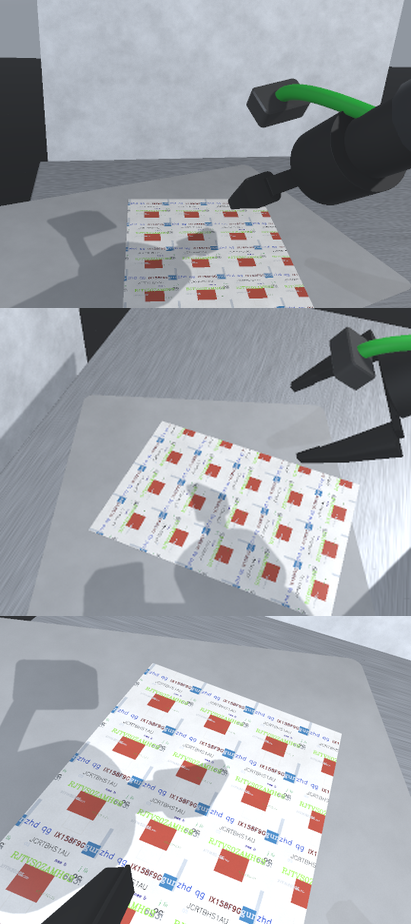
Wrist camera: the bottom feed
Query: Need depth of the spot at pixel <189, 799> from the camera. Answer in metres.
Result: 0.239m
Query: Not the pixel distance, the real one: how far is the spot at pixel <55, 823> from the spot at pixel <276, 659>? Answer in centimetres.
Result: 27.6cm
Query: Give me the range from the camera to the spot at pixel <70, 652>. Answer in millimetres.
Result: 316mm
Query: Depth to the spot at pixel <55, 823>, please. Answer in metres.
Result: 0.225m
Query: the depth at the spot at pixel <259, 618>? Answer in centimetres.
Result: 37.6cm
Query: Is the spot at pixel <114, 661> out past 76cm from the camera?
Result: no
